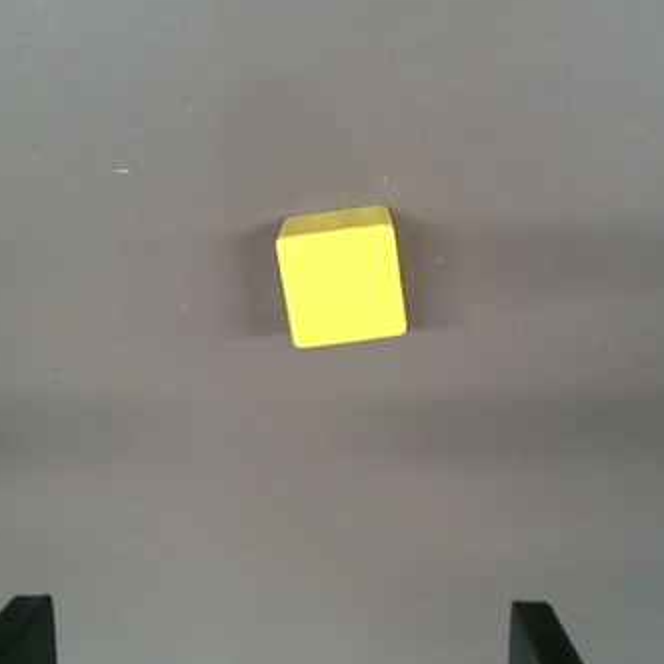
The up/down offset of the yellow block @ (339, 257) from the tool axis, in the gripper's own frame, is 0.075 m up.
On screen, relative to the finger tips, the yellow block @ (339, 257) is higher.
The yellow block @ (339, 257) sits 0.183 m from the gripper's fingertips.
